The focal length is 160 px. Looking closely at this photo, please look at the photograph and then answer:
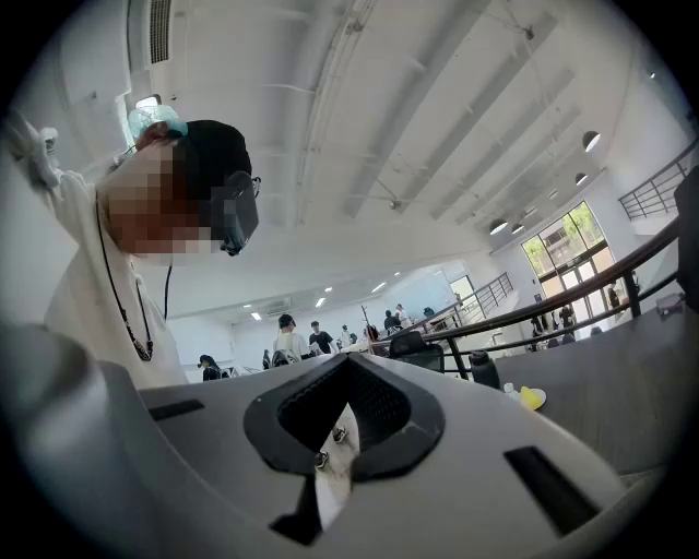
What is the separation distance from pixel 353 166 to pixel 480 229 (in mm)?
5071

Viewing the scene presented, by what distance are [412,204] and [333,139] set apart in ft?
7.386

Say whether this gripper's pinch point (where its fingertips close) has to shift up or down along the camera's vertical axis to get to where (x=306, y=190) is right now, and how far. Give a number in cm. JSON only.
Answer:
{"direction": "up", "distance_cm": 102.5}

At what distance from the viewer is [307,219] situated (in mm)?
2507

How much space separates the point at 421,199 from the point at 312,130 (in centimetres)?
264.0

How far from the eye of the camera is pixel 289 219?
2.126 m

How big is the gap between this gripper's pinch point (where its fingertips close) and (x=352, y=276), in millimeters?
2389

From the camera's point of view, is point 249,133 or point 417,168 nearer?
point 249,133

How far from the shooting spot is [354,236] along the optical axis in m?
2.771

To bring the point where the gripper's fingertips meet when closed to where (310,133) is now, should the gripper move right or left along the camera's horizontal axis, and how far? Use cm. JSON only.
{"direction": "left", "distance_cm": 35.0}

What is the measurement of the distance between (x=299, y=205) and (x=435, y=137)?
2172 millimetres

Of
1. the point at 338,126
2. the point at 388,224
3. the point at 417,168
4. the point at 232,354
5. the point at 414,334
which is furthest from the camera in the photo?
the point at 232,354

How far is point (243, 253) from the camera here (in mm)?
1995

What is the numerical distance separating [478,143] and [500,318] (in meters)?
3.077

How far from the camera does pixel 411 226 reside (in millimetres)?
3405

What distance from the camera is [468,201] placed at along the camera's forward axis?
334.9 cm

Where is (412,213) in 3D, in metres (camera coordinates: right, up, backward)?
(1.338, 1.335, -3.427)

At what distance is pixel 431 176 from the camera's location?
2.420 m

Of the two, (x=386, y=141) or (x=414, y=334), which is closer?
(x=414, y=334)

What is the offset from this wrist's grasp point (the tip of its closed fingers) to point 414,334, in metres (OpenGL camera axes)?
(0.427, -0.358, -0.926)

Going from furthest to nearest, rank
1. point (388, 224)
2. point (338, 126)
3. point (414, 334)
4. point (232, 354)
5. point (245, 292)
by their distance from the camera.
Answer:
point (232, 354)
point (388, 224)
point (245, 292)
point (338, 126)
point (414, 334)

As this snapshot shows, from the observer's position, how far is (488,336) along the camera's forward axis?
2812mm

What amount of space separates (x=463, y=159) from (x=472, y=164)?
12.55 inches

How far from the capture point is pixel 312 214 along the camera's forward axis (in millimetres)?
2483

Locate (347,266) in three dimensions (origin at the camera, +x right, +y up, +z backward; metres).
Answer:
(-0.063, 0.102, -2.542)

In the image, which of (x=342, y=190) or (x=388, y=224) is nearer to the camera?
(x=342, y=190)

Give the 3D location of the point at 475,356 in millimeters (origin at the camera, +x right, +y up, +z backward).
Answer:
(512, -344, -547)
